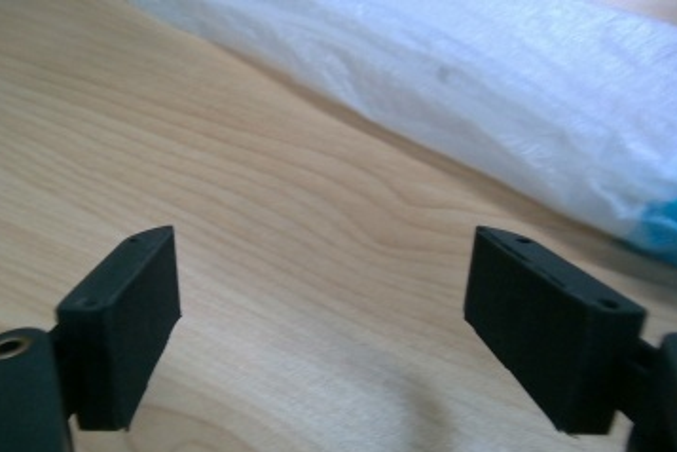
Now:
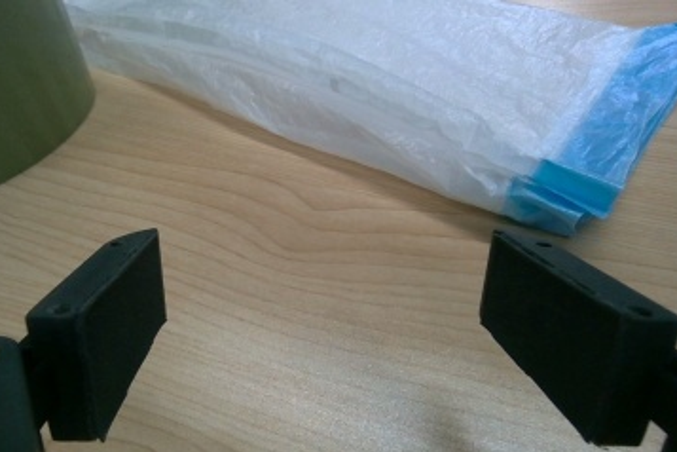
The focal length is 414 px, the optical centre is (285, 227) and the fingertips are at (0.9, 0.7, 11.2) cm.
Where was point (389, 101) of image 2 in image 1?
[508, 100]
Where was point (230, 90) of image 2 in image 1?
[322, 65]
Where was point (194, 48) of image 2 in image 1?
[284, 16]
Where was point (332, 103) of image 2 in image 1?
[441, 94]
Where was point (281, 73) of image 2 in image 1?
[382, 54]
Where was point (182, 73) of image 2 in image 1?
[269, 40]
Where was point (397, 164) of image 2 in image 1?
[506, 169]
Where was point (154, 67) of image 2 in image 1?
[237, 31]
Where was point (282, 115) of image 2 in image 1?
[379, 100]
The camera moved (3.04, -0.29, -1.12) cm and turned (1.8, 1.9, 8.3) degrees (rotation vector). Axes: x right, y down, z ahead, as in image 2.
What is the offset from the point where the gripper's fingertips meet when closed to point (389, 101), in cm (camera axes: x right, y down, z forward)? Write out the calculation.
Match in image 1: (508, 100)
Lens distortion: small
With the camera's turn undone = (508, 100) rotated by (-1.8, -1.9, -8.3) degrees = (469, 87)
Parallax in x = 469 − 389 = 80 px
Pixels from centre = 469 − 285 = 184 px
Depth = (focal length × move right − pixels from centre × move ahead) ÷ parallax = (414 × 3.04 − 184 × (-1.12)) ÷ 80 = (1258.56 − (-206.08)) ÷ 80 = 1464.64 ÷ 80 = 18.3 cm
Right of the camera = (x − centre x) × depth ÷ focal length = (389 − 285) × 18.3 ÷ 414 = 4.6 cm
Down from the camera = (y − centre y) × depth ÷ focal length = (101 − 227) × 18.3 ÷ 414 = -5.6 cm
Offset = (right, down, depth) − fingertips = (4.6, -5.6, 18.3) − (0.9, 0.7, 11.2) = (3.7, -6.3, 7.1) cm
Between the fingers? no
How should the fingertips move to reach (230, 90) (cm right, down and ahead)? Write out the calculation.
Match in image 1: (322, 65)
Lens distortion: small
With the camera's turn undone = (322, 65) rotated by (-1.8, -1.9, -8.3) degrees = (285, 77)
Parallax in x = 285 − 230 = 55 px
Pixels from centre = 285 − 285 = 0 px
Depth = (focal length × move right − pixels from centre × move ahead) ÷ parallax = (414 × 3.04 − 0 × (-1.12)) ÷ 55 = (1258.56 − 0) ÷ 55 = 1258.56 ÷ 55 = 22.9 cm
Right of the camera = (x − centre x) × depth ÷ focal length = (230 − 285) × 22.9 ÷ 414 = -3.0 cm
Down from the camera = (y − centre y) × depth ÷ focal length = (90 − 227) × 22.9 ÷ 414 = -7.6 cm
Offset = (right, down, depth) − fingertips = (-3.0, -7.6, 22.9) − (0.9, 0.7, 11.2) = (-3.9, -8.3, 11.7) cm
Between the fingers? no
